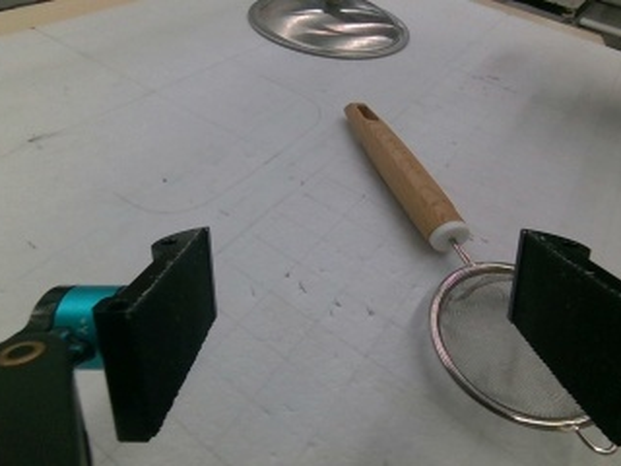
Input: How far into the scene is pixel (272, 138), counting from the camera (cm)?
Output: around 25.4 centimeters
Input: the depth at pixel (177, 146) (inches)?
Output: around 9.4 inches
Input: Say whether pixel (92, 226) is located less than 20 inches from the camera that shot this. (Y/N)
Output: Y
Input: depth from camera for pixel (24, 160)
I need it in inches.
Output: around 8.5 inches
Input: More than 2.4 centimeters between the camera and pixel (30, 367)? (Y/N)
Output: Y
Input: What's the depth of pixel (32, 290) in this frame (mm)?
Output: around 166 millimeters
